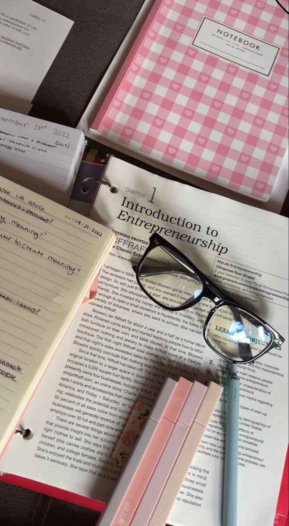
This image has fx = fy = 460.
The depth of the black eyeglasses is 381 mm.
